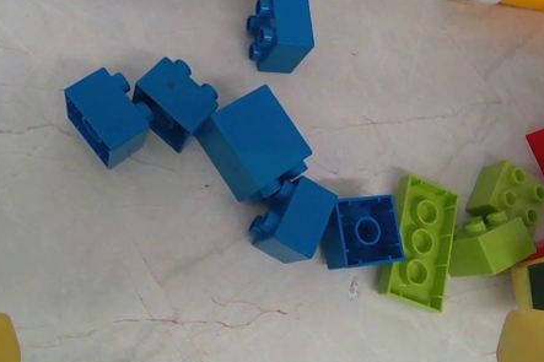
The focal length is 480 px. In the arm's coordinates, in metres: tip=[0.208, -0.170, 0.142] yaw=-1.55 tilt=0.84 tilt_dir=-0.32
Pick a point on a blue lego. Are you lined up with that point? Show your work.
Blue lego: at (280, 25)
Going straight down, the gripper lands at: (154, 328)
Gap right in the picture ~ 0.047 m
Gap up in the picture ~ 0.136 m
Picture right, in the arm's axes = (cos(yaw), sin(yaw)) = (cos(-1.55), sin(-1.55)) = (0.021, -1.000)
Picture up, in the arm's axes = (-sin(yaw), cos(yaw)) = (1.000, 0.021)
Move = gap right * picture right + gap up * picture up = 0.047 * (0.021, -1.000) + 0.136 * (1.000, 0.021) = (0.137, -0.044) m
New position = tip + move = (0.208, -0.170) + (0.137, -0.044) = (0.345, -0.214) m
Length of the move = sqrt(0.137**2 + (-0.044)**2) = 0.144 m
Lined up (within 0.02 m)? 0.144 >= 0.02, so no
